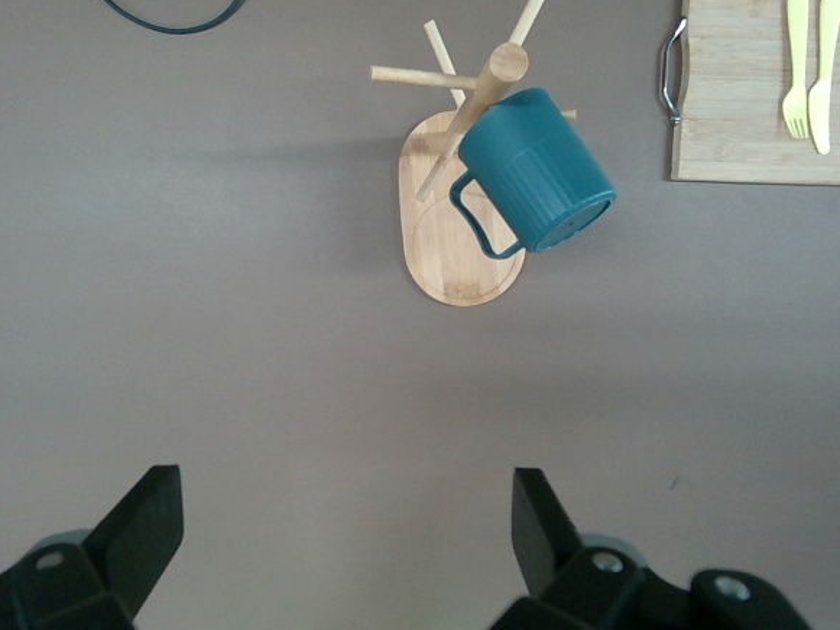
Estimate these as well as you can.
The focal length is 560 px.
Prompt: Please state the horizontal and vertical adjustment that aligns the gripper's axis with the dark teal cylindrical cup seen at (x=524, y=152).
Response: 10.1 cm to the right, then 13.2 cm up

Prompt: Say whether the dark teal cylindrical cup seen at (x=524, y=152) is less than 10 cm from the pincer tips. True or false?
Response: false

